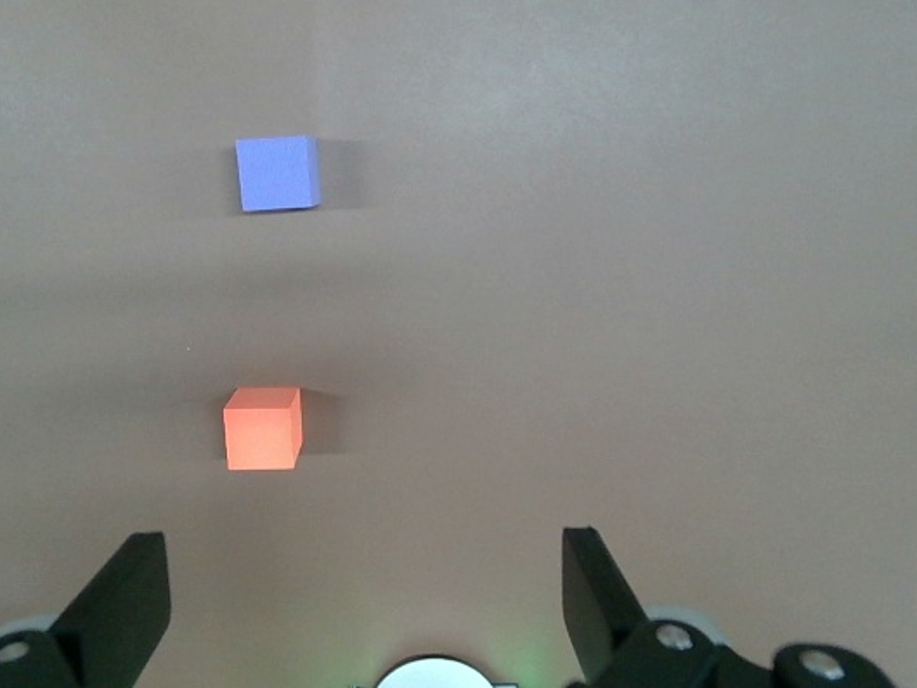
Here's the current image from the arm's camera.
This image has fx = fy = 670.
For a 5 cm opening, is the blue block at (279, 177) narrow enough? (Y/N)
N
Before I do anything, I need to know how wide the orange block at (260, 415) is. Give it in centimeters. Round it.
7 cm
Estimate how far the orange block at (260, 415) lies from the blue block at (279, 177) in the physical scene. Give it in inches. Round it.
9 in
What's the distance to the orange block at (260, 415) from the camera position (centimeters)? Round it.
62 cm
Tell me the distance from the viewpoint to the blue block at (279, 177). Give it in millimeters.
578 mm
